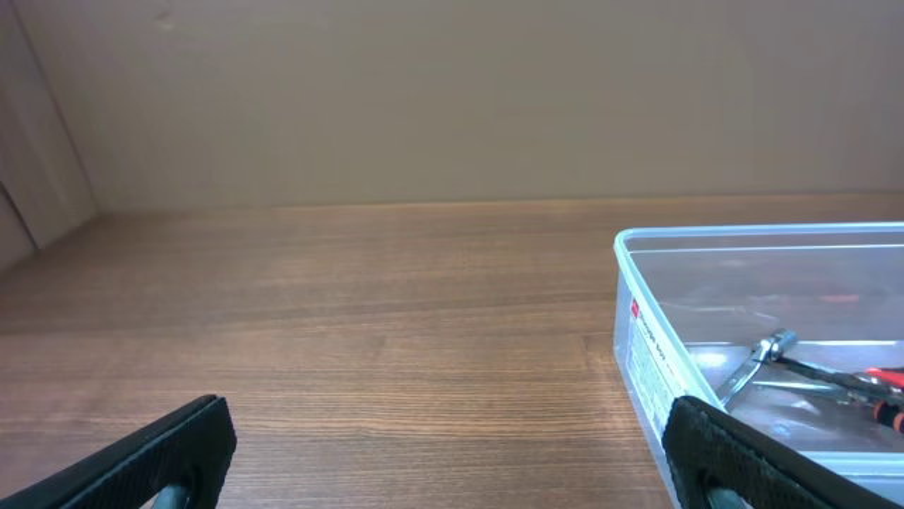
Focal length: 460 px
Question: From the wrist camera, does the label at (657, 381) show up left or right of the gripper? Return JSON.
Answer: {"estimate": "right"}

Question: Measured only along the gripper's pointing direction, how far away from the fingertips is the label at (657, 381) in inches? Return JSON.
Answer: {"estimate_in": 4.9}

